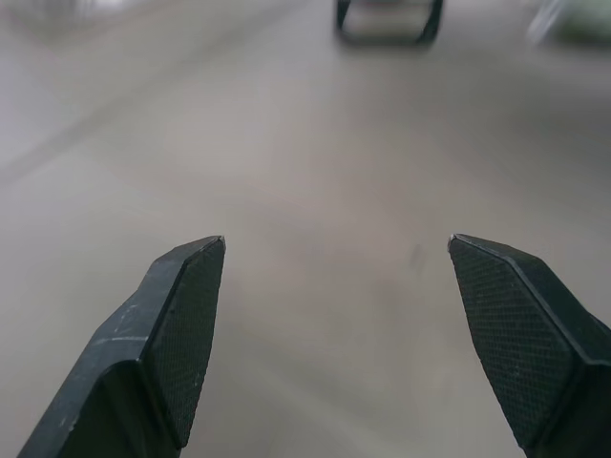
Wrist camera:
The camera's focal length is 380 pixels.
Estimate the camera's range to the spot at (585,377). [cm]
6 cm
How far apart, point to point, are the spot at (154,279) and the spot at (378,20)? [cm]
27 cm
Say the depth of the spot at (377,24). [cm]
27 cm
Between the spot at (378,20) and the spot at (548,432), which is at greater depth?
the spot at (378,20)
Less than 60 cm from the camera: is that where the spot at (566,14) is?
yes
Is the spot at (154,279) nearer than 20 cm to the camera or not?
yes
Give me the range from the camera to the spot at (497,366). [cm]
8 cm
